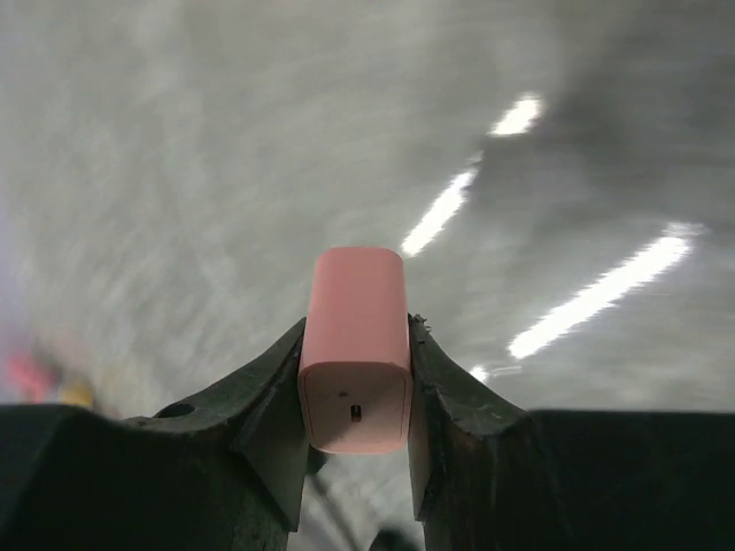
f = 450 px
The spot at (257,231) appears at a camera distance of 0.25 m.
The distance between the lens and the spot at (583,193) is 0.15 m.
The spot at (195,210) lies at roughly 0.27 m from the camera.
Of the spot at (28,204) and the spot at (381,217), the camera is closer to the spot at (381,217).
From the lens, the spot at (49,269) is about 0.46 m away.
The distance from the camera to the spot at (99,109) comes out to 0.27 m.
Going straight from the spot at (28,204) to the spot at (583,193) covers 0.47 m.
